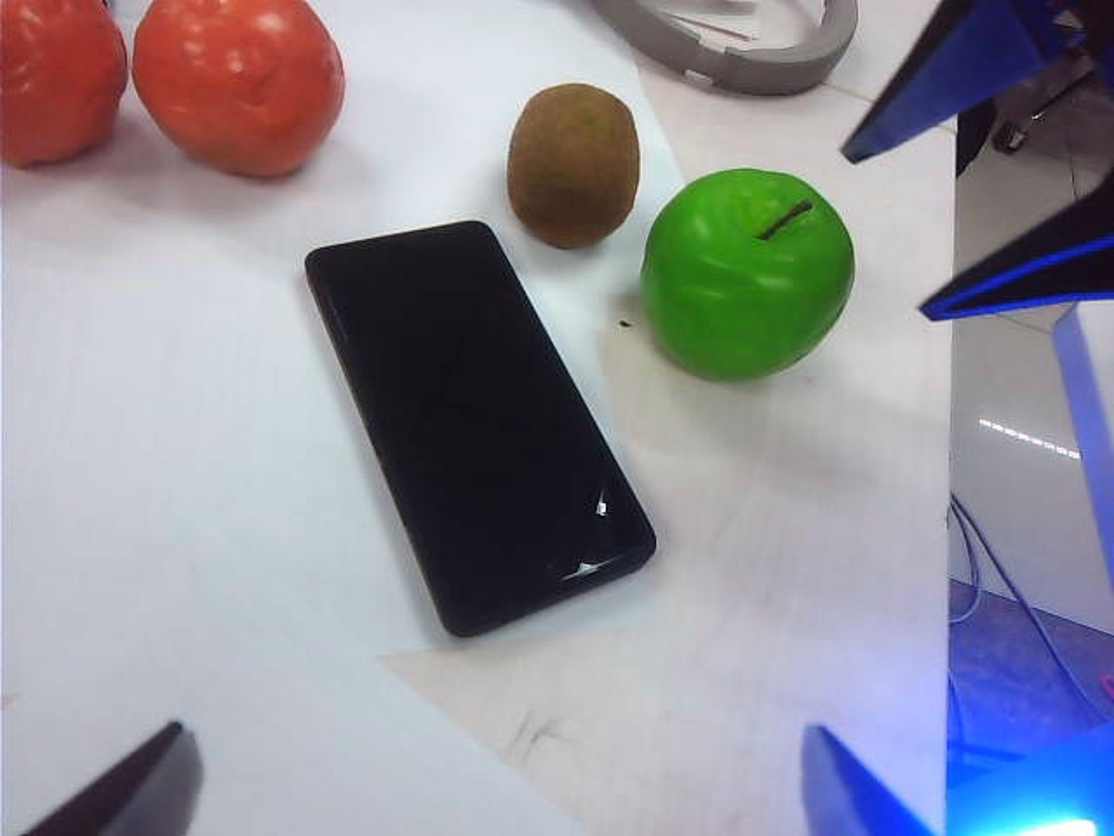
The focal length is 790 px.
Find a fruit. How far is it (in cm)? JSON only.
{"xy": [749, 269], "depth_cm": 28.2}
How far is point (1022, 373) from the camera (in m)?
1.526
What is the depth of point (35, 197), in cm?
31.5
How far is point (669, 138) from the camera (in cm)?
41.7
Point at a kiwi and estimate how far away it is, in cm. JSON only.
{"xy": [575, 140], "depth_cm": 32.2}
